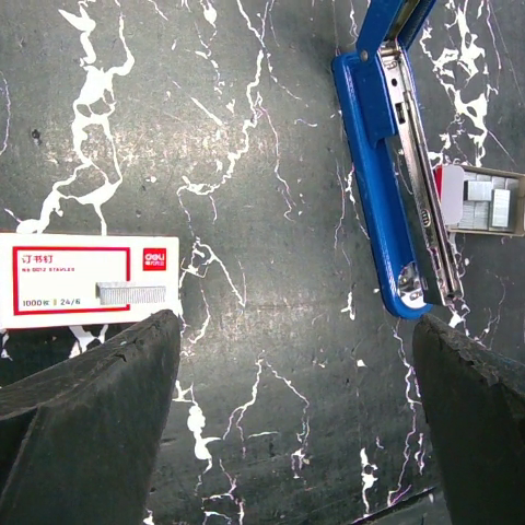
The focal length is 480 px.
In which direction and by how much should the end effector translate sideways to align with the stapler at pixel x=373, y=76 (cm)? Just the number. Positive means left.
-3.8

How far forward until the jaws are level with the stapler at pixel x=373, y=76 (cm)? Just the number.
14.1

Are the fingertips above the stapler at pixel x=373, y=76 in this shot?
no

